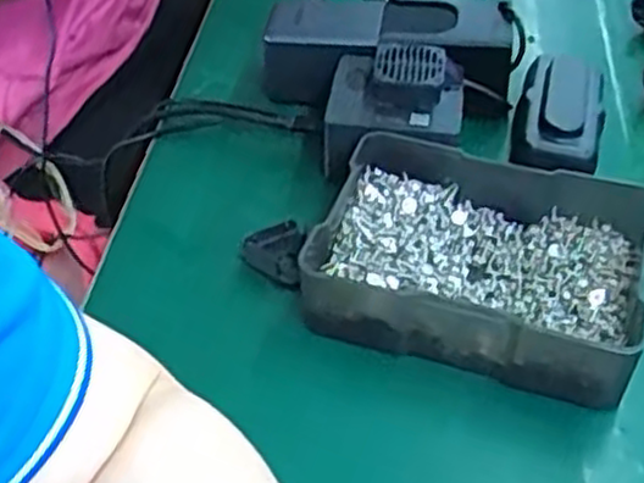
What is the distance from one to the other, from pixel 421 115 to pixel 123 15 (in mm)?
437

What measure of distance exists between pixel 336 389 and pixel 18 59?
48.6cm

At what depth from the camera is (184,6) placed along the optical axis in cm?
94.4

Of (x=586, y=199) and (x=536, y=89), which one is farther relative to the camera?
(x=536, y=89)

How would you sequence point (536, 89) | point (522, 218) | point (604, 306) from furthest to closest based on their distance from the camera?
point (536, 89)
point (522, 218)
point (604, 306)

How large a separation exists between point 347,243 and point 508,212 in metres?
0.097

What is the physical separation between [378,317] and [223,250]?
4.56 inches

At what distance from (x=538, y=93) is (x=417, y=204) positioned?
5.49 inches

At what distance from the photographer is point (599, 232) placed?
0.464m

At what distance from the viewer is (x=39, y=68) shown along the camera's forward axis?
2.472 ft

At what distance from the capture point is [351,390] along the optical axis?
1.366 feet

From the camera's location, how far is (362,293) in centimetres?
40.5

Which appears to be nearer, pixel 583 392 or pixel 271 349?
pixel 583 392

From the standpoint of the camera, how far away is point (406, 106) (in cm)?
50.3

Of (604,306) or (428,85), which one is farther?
(428,85)

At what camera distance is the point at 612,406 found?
399 millimetres

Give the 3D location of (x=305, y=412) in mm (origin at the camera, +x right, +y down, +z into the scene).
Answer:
(-8, 81, 412)

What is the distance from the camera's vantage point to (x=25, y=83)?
76.1 centimetres

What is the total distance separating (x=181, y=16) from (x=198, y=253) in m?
0.493

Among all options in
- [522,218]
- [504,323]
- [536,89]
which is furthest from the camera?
[536,89]

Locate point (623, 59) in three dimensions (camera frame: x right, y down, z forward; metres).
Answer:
(0.222, -0.134, 0.637)

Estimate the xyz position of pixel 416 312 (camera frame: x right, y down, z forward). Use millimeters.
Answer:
(44, 33, 403)

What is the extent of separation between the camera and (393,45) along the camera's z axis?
522 millimetres
